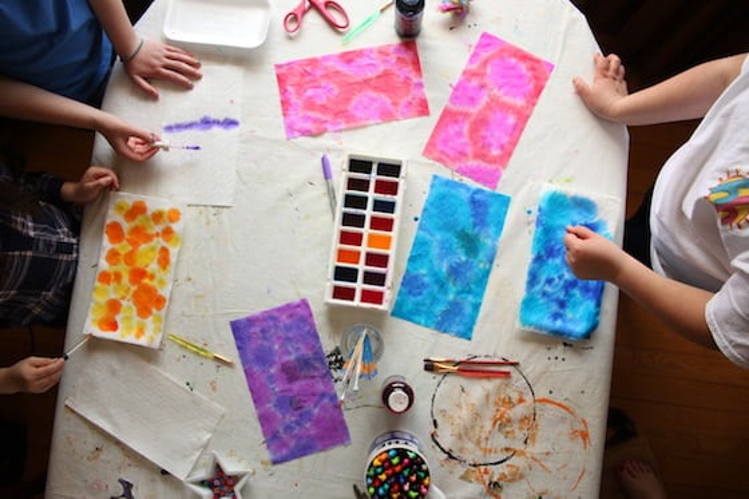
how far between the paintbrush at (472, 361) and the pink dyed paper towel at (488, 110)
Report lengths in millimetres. Around 453 mm.
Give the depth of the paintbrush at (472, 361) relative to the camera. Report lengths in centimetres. That's 130.0 cm.
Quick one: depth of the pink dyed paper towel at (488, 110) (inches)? The camera is 53.2 in from the pink dyed paper towel at (488, 110).
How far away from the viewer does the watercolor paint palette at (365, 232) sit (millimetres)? 1280 mm, roughly.
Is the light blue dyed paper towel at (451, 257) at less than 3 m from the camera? Yes
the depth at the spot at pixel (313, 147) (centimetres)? It's roughly 134.3 cm from the lens.
